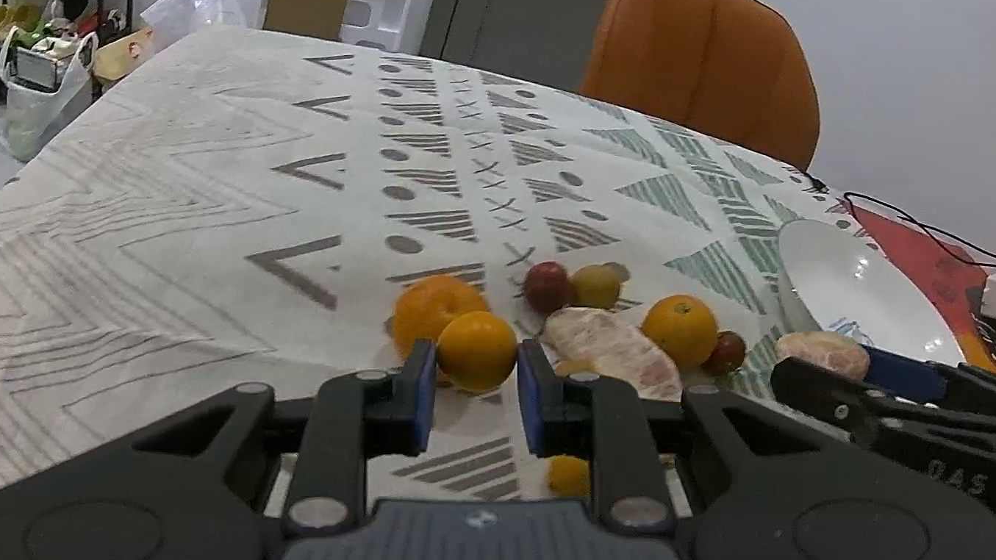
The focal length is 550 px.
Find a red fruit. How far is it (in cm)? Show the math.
Location: (546, 285)
Opposite edges: (536, 265), (558, 309)
Apparent span = sqrt((558 - 536)**2 + (309 - 265)**2) = 49 px
Actual span ~ 2.5 cm
Distance from the camera = focal length * actual span / apparent span = 550 * 2.5 / 49 = 28.1 cm
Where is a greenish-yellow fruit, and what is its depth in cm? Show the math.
Location: (596, 285)
Opposite edges: (572, 287), (621, 287)
Apparent span = 621 - 572 = 49 px
Actual span ~ 2.5 cm
Distance from the camera = focal length * actual span / apparent span = 550 * 2.5 / 49 = 28.1 cm
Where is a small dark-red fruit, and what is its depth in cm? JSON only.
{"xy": [730, 351], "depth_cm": 25.9}
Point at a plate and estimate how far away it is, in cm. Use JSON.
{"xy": [853, 291], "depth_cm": 37.0}
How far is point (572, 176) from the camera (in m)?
0.387
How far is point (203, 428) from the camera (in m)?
0.081
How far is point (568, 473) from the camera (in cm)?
18.6
